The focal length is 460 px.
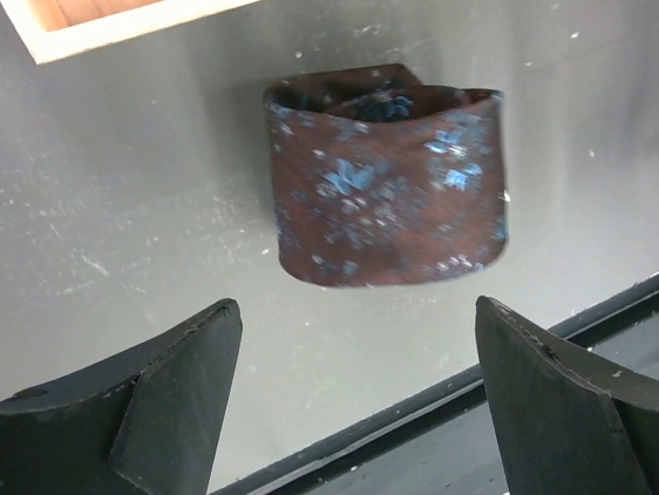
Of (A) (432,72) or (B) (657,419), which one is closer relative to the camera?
(B) (657,419)

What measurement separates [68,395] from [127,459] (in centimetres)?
1.5

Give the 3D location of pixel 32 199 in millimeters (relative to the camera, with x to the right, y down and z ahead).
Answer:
(-120, -19, 190)

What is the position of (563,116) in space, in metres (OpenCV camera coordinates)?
(0.132, -0.074, 0.251)

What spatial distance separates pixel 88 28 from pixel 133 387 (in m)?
0.104

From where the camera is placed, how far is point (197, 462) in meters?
0.113

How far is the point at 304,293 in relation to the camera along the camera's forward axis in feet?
0.814

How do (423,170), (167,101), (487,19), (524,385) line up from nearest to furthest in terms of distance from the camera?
(524,385), (423,170), (167,101), (487,19)

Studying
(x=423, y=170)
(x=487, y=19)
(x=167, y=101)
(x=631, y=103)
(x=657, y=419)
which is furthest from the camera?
(x=631, y=103)

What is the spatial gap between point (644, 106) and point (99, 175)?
0.985ft

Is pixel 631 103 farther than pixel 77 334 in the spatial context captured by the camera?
Yes

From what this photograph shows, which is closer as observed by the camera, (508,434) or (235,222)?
(508,434)

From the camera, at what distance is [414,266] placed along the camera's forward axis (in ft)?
0.560

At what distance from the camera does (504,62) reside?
22.7 cm

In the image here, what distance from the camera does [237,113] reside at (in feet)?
0.655

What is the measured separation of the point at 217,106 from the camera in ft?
0.644

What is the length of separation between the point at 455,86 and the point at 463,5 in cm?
3.6

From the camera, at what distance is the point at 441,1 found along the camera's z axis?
0.205 m

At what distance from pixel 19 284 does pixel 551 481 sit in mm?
213

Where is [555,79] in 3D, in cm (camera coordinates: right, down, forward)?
(12.2, -9.1, 24.0)

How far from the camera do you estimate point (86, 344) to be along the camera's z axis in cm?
22.3

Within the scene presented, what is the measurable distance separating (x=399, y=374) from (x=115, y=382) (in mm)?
236

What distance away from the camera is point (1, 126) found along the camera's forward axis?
0.581 ft
